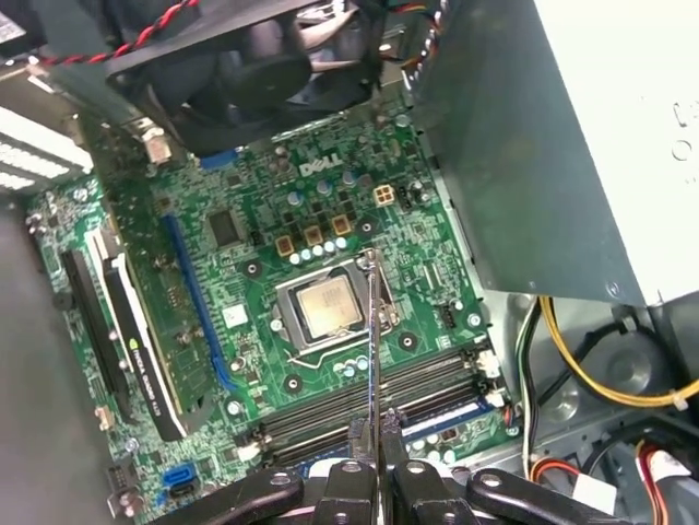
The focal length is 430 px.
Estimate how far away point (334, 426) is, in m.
0.263
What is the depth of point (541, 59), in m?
0.137
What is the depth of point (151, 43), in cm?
12.5
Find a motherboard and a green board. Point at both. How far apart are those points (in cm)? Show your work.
Motherboard: pixel (210, 283), depth ≈ 26.7 cm
Green board: pixel (363, 150), depth ≈ 27.1 cm
Offset across the image ≈ 12.6 cm
Depth offset = 27.1 - 26.7 = 0.4 cm
Distance = √(offset across the image² + depth offset²) = √(12.6² + 0.4²) = 12.6 cm
